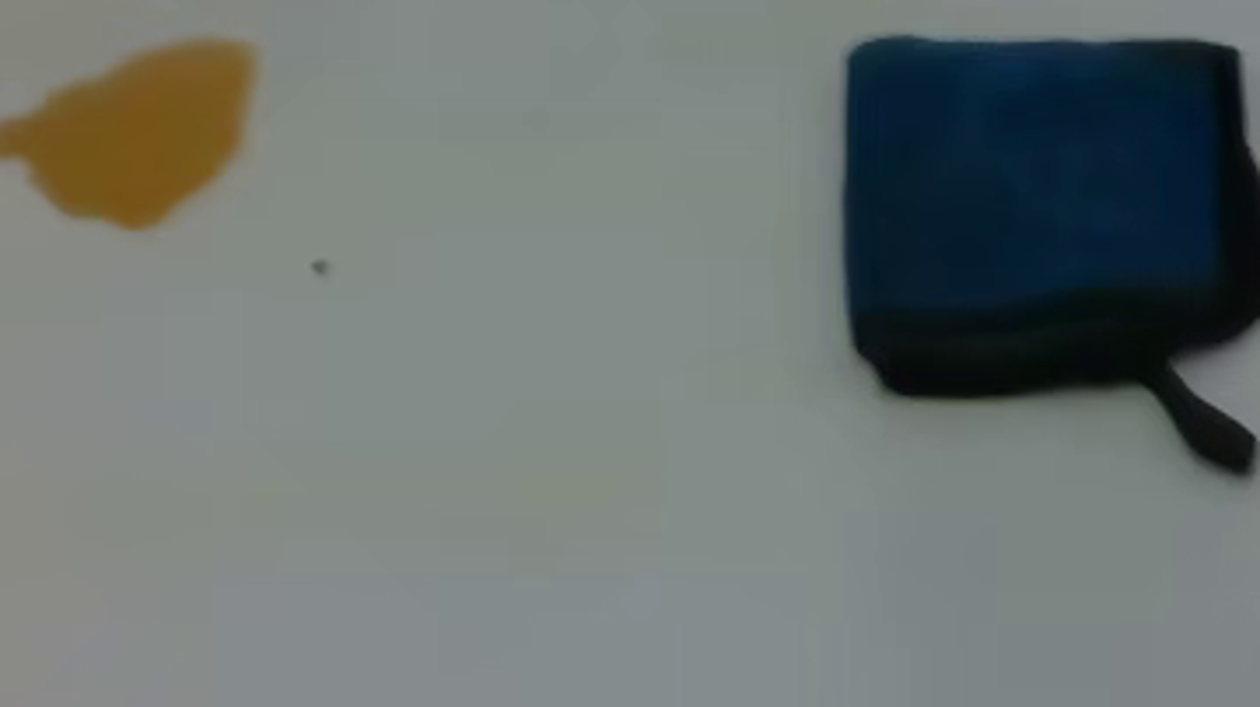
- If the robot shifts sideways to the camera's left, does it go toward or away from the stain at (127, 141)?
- Toward
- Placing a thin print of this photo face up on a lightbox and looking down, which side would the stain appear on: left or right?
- Left
